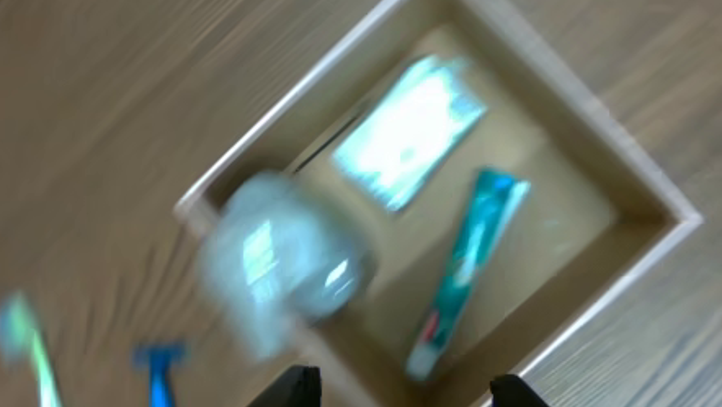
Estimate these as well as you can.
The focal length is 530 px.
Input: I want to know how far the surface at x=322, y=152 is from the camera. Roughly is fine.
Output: 0.38m
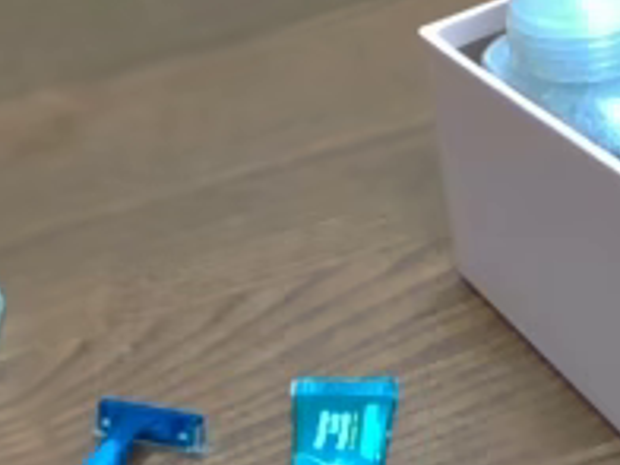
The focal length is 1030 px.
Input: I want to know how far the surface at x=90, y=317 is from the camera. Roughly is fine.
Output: 0.42m
